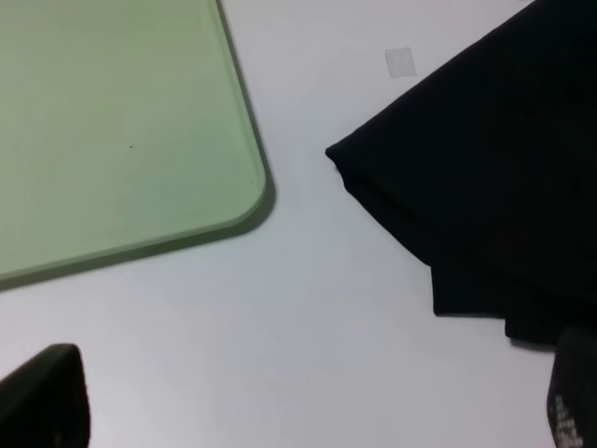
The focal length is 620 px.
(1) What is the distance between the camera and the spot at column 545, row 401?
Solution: Approximately 33.4 cm.
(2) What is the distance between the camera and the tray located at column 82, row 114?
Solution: Approximately 43.0 cm.
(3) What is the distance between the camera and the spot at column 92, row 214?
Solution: Approximately 39.0 cm.
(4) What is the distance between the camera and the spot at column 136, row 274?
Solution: Approximately 37.4 cm.
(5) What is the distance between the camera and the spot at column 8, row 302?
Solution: Approximately 36.5 cm.
